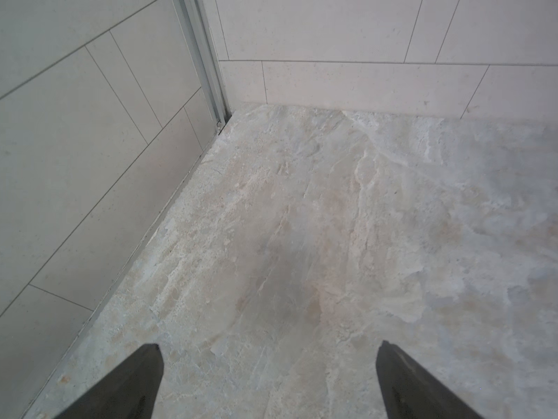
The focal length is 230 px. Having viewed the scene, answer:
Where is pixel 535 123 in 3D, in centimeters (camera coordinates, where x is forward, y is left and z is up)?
(32.7, -33.7, 10.6)

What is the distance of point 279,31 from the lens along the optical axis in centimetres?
35.2

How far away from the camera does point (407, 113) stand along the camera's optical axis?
14.54 inches

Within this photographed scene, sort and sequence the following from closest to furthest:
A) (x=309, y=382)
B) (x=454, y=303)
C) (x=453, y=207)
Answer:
(x=309, y=382) < (x=454, y=303) < (x=453, y=207)

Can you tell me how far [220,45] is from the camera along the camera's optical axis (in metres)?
0.39

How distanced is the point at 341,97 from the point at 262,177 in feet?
0.61

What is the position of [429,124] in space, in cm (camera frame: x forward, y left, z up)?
(35.2, -21.6, 11.4)

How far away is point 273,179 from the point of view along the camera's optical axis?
320 mm

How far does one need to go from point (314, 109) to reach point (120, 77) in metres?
0.28

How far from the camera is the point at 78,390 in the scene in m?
0.20

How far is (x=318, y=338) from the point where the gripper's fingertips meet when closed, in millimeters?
131

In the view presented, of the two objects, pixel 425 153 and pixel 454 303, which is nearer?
pixel 454 303

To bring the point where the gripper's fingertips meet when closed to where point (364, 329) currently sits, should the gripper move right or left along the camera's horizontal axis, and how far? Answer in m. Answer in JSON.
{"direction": "right", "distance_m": 0.078}

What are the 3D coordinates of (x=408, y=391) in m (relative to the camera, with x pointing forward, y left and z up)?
(0.072, -0.040, -0.053)

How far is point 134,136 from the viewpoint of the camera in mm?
306

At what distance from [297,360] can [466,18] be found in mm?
393

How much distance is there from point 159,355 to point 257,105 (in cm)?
41.9

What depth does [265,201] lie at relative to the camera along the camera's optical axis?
30.1 cm

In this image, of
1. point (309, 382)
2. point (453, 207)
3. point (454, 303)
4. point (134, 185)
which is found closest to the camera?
point (309, 382)

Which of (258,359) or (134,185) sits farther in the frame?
(134,185)

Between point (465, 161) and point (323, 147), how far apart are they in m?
0.17

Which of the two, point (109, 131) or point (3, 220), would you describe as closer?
point (3, 220)

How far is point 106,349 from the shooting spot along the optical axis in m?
0.22

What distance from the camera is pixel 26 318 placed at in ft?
0.72

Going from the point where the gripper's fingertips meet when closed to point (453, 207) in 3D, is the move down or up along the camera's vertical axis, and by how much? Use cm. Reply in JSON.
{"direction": "up", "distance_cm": 5.6}

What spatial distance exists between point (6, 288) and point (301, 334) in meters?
0.28

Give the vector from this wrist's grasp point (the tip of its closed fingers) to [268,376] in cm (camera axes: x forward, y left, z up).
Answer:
(10.0, 0.6, -7.9)
